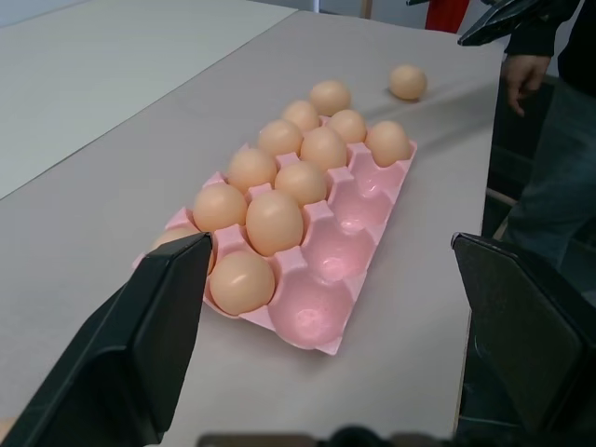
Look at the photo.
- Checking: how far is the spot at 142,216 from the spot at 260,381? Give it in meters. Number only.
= 0.165
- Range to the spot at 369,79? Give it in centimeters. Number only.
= 48.5
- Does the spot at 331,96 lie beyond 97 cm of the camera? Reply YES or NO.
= NO.
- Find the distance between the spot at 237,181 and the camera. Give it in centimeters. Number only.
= 27.0
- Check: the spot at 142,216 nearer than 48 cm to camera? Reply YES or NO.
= YES.
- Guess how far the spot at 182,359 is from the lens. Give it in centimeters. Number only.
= 7.9
